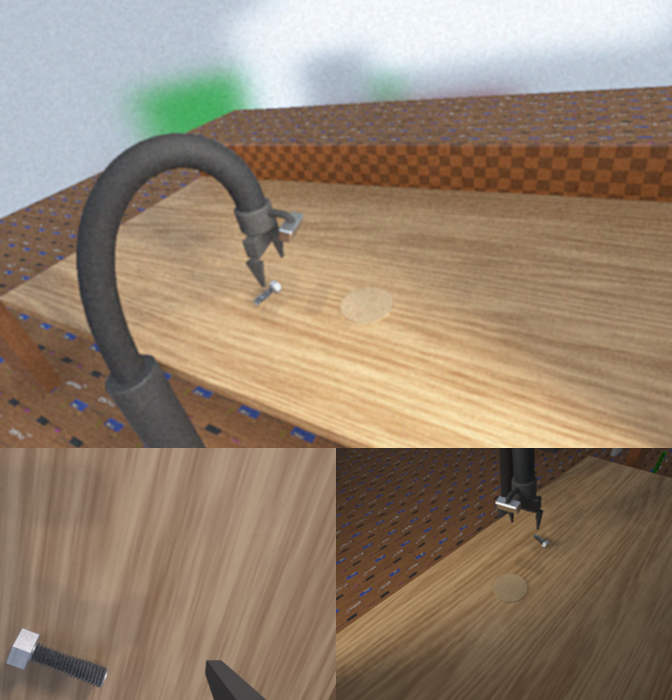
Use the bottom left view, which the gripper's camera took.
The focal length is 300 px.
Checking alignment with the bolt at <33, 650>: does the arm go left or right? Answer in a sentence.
Relative to the end effector, the bolt at <33, 650> falls on the left.
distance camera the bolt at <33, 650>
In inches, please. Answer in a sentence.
The distance between the camera and the bolt at <33, 650> comes out to 8.3 inches.
